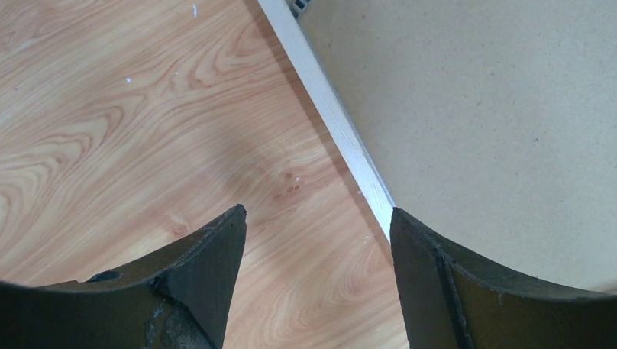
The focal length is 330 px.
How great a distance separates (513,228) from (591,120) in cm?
9.3

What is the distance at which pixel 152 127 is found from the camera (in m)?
0.23

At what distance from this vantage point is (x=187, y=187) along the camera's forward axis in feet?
0.81

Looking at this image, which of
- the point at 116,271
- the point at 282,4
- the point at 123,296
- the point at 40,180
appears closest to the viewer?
the point at 123,296

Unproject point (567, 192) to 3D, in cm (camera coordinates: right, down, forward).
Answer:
(19.3, 1.4, 23.7)

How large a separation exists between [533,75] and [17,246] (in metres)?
0.38

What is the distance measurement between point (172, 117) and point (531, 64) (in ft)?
0.81

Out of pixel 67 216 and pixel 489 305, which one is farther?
pixel 67 216

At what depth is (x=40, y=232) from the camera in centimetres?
24.1

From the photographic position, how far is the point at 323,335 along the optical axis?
291mm

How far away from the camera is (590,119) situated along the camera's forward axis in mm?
223

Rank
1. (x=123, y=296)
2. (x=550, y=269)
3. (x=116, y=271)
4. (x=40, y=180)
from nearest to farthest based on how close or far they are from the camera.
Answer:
(x=123, y=296) → (x=116, y=271) → (x=40, y=180) → (x=550, y=269)

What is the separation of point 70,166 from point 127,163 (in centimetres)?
3.8

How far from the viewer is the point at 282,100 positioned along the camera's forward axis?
0.24 m

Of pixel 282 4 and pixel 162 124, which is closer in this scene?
pixel 282 4

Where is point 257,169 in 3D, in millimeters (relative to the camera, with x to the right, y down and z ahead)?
(-38, -3, 249)

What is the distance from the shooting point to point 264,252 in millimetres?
266

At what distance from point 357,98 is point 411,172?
2.58 inches

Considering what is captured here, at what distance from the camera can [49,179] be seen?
23.4 cm

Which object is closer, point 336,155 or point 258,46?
point 258,46

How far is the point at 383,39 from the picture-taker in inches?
8.24

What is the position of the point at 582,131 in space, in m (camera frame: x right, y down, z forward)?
(0.195, -0.030, 0.225)

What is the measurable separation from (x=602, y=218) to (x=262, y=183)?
0.863ft
